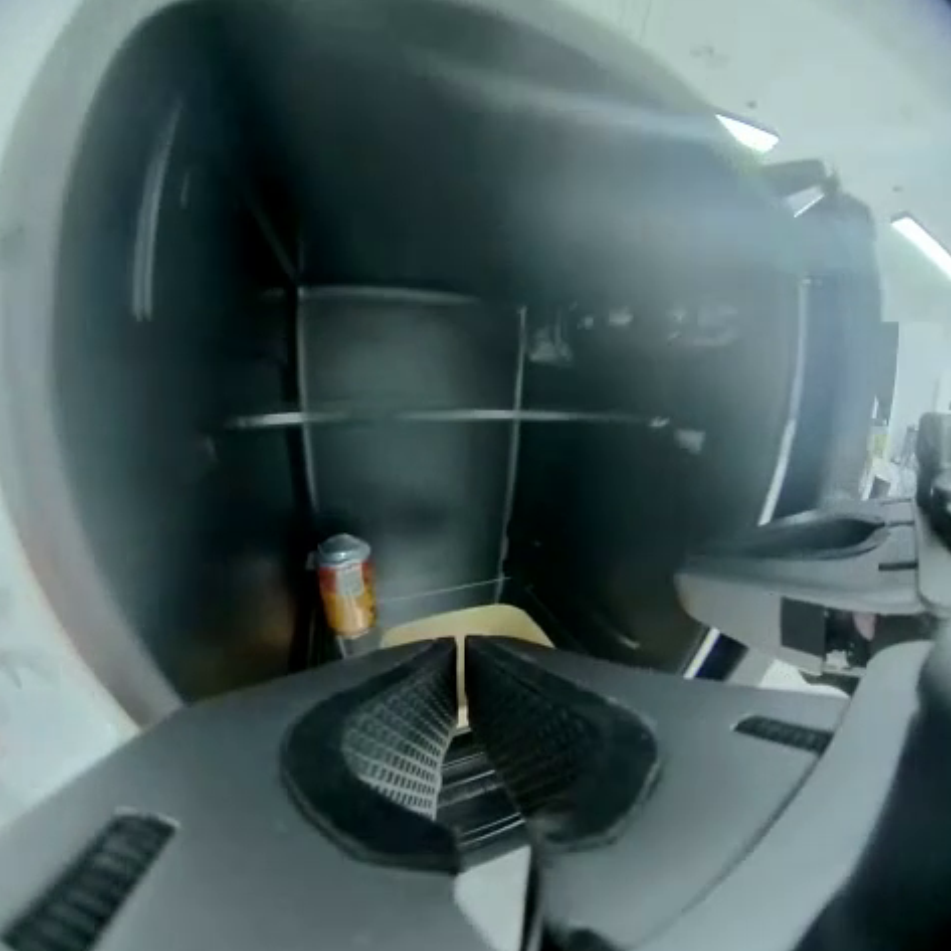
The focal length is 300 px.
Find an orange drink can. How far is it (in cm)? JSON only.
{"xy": [342, 586], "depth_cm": 30.5}
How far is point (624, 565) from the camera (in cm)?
26.1
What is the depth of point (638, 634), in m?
0.242
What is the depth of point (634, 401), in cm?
23.2
